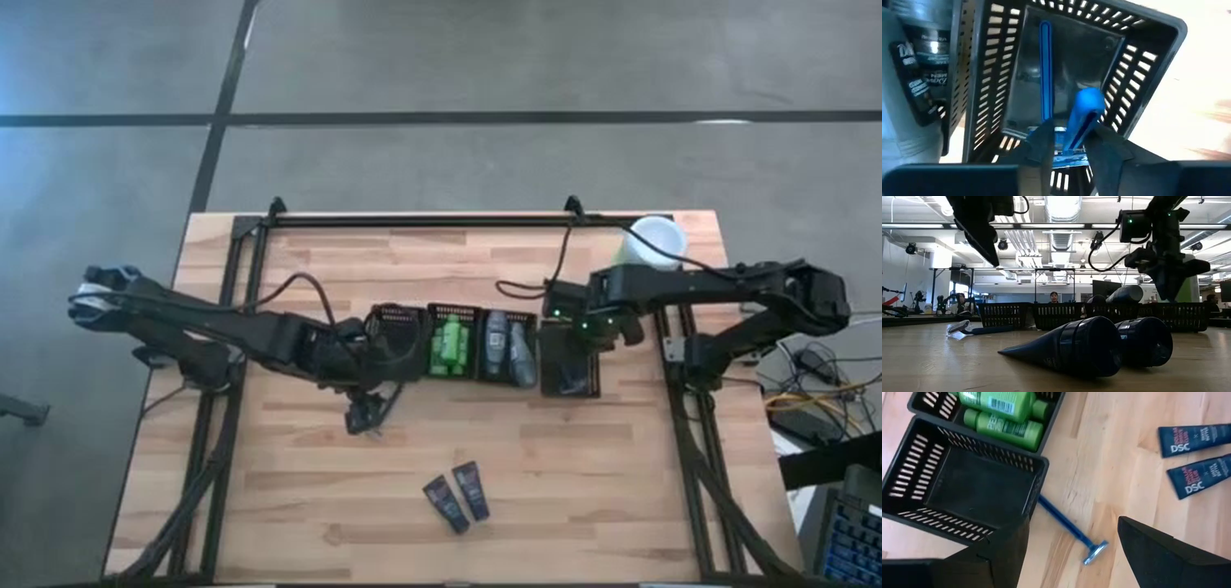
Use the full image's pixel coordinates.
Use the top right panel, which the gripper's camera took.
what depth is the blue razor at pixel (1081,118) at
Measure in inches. 3.0 inches
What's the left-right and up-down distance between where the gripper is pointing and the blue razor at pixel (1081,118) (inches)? right by 0.0 inches, up by 0.8 inches
